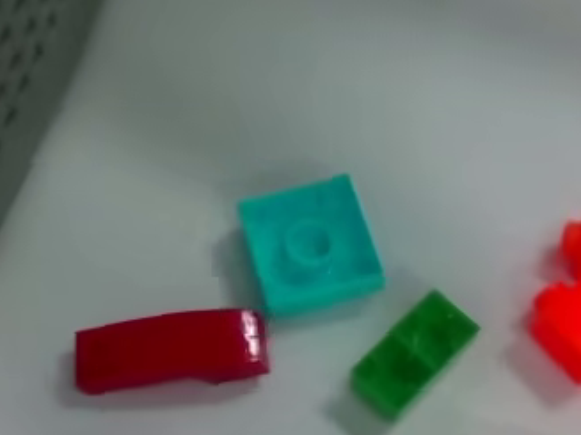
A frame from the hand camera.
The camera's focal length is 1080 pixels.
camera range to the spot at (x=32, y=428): 0.270 m
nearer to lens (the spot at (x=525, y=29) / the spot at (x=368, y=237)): The spot at (x=368, y=237)
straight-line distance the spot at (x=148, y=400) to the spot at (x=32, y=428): 0.030 m
